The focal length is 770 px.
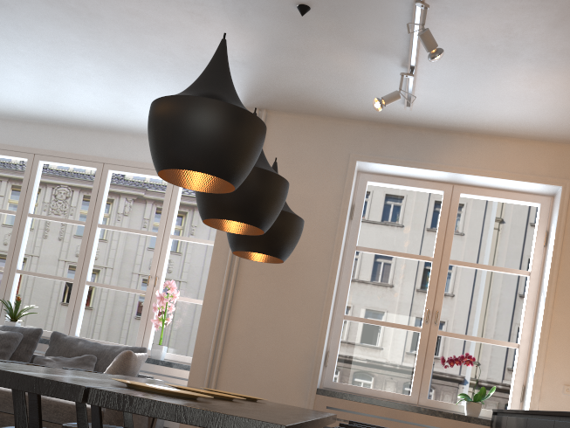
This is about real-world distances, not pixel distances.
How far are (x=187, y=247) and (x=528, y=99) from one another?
190 feet

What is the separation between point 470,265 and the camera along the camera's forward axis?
5745mm

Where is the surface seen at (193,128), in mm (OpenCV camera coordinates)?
(-296, -271, 2519)

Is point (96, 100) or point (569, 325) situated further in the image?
point (96, 100)

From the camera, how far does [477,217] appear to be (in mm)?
56495

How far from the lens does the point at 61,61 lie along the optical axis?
5.67m

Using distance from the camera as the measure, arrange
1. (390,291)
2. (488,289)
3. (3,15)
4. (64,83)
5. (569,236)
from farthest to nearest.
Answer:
(390,291) → (488,289) → (64,83) → (569,236) → (3,15)

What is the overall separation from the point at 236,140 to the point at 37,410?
1345 millimetres

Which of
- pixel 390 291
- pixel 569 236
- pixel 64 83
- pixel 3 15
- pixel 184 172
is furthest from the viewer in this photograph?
pixel 390 291

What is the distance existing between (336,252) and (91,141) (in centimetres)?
279

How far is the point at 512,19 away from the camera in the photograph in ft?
13.5

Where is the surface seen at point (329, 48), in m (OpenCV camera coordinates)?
(0.26, -0.97, 4.75)

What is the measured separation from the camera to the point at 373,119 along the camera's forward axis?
5758mm

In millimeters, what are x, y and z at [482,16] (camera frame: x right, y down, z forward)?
(988, -984, 4118)

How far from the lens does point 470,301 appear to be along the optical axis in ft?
180

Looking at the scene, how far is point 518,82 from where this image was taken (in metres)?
4.78

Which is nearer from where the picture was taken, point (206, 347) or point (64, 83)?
point (206, 347)

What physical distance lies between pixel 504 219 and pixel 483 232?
2.75 m

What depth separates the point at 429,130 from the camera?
18.9 feet

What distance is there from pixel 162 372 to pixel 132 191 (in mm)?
59218

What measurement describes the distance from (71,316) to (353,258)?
264cm

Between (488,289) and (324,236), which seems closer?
(324,236)

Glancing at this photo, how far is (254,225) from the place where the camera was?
10.7ft
